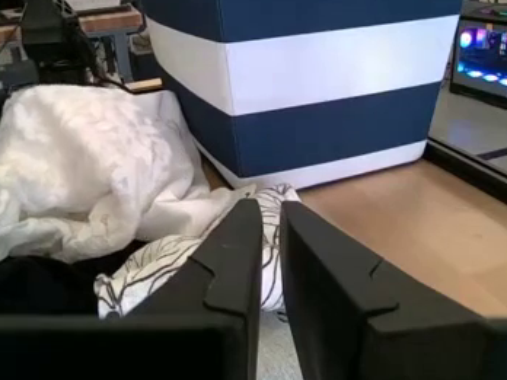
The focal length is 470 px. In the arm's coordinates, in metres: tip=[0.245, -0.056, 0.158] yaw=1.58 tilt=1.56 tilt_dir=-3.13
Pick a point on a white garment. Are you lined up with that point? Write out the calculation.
White garment: pixel (73, 171)
Where the gripper would land if lowered vertically: below the image
Offset right in the image ~ -0.126 m
Offset up in the image ~ 0.216 m
Image right, in the arm's axes = (cos(yaw), sin(yaw)) = (cos(1.58), sin(1.58)) = (-0.009, 1.000)
Image up, in the arm's axes = (-sin(yaw), cos(yaw)) = (-1.000, -0.009)
Move = offset right * image right + offset up * image up = -0.126 * (-0.009, 1.000) + 0.216 * (-1.000, -0.009) = (-0.215, -0.128) m
Goal = tip + move = (0.245, -0.056) + (-0.215, -0.128) = (0.030, -0.184) m
Length of the move = sqrt((-0.215)**2 + (-0.128)**2) = 0.250 m
Lined up (within 0.02 m)? 0.250 >= 0.02, so no
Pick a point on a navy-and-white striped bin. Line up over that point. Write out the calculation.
Navy-and-white striped bin: pixel (321, 25)
Where the gripper would land if lowered vertically: below the image
Offset right in the image ~ 0.074 m
Offset up in the image ~ 0.328 m
Image right, in the arm's axes = (cos(yaw), sin(yaw)) = (cos(1.58), sin(1.58)) = (-0.009, 1.000)
Image up, in the arm's axes = (-sin(yaw), cos(yaw)) = (-1.000, -0.009)
Move = offset right * image right + offset up * image up = 0.074 * (-0.009, 1.000) + 0.328 * (-1.000, -0.009) = (-0.329, 0.071) m
Goal = tip + move = (0.245, -0.056) + (-0.329, 0.071) = (-0.084, 0.015) m
Length of the move = sqrt((-0.329)**2 + 0.071**2) = 0.337 m
Lined up before moving (within 0.02 m)? 0.337 >= 0.02, so no
